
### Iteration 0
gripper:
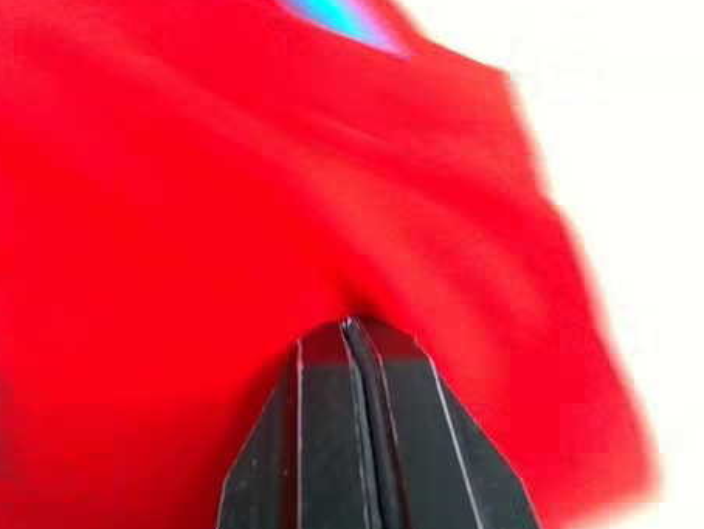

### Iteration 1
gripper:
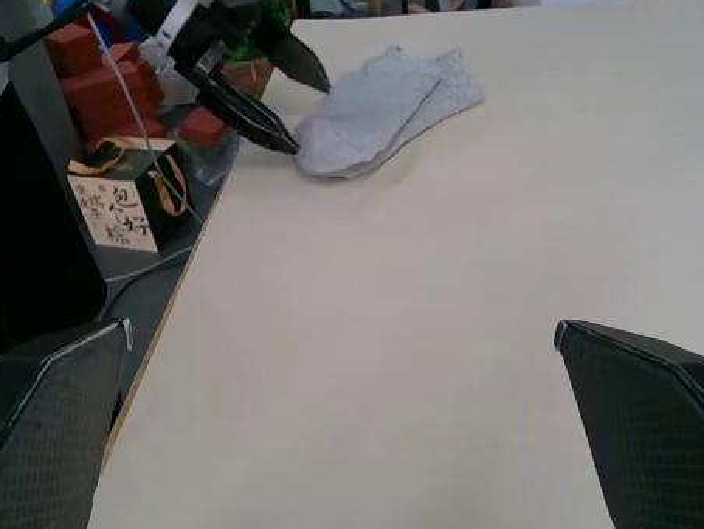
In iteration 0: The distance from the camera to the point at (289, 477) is 2.4 in.
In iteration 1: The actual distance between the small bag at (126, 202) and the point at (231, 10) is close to 32.3 in.
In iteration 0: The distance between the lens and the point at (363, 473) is 2.4 in.
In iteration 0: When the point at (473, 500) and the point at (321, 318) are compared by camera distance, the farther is the point at (321, 318).
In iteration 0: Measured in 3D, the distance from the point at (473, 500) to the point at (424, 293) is 1.7 in.
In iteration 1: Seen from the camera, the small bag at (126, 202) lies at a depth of 43.4 in.
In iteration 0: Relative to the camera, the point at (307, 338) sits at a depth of 3.4 in.
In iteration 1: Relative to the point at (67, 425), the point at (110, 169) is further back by 40.8 in.
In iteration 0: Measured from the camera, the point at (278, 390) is 2.9 in away.
